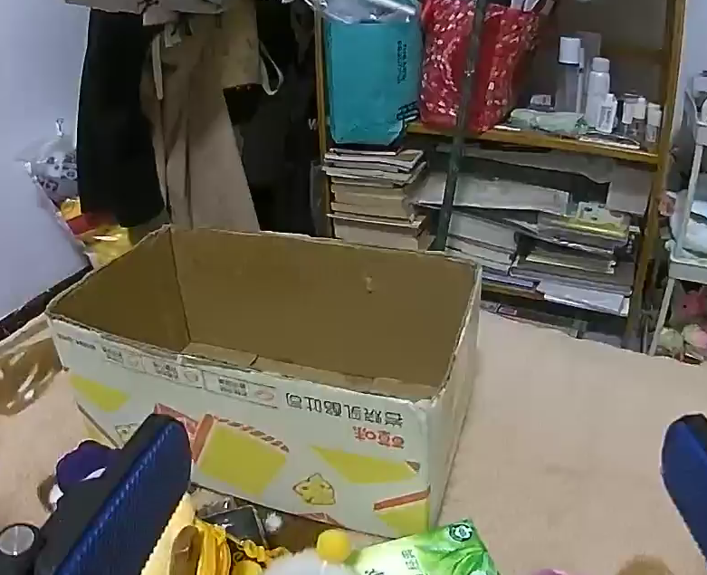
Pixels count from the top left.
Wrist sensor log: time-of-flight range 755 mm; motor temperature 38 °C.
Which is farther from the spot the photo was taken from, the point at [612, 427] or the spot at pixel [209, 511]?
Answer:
the point at [612, 427]
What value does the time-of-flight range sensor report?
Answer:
755 mm
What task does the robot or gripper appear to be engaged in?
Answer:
Apparently putting loose items into a box
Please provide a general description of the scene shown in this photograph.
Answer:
An open, empty-looking cardboard box with yellow and white printed sides rests on a beige surface, with assorted colourful items in front of it. Behind it stand a wooden shelf holding books, papers, bags and bottles, and some hanging clothes. Two blue and black gripper fingers are visible at the left and right edges.
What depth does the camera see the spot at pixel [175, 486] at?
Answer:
approximately 100 millimeters
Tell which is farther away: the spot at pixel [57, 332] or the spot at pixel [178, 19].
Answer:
the spot at pixel [178, 19]
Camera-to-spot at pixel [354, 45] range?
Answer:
approximately 938 millimeters
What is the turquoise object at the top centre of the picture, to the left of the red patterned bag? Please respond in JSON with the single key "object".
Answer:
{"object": "bag"}
